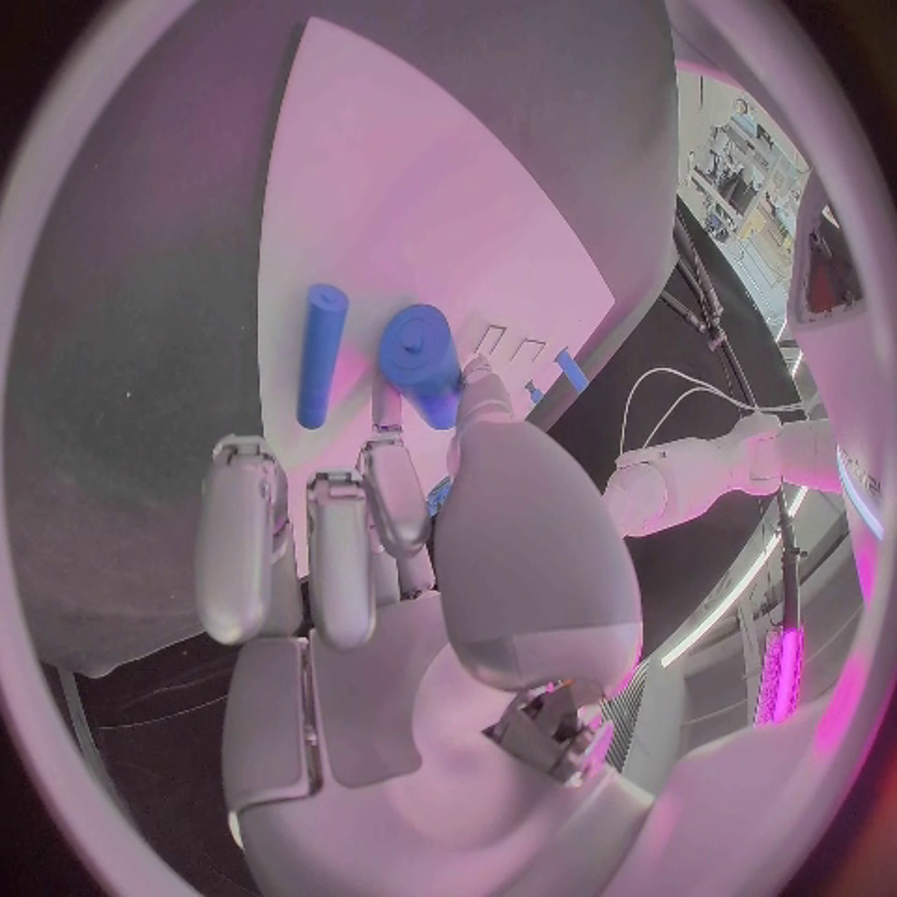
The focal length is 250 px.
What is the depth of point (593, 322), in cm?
27.7
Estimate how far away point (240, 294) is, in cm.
6.1
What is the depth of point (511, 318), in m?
0.16
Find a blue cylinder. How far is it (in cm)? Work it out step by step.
Position in the image: (320, 354)
Endpoints: (313, 429), (330, 286)
Apparent size = √((330 - 313)² + (429 - 286)²) = 144 px
Actual size ≈ 4.8 cm
Distance = focal length · actual size / apparent size = 250 · 4.8 / 144 = 8.3 cm
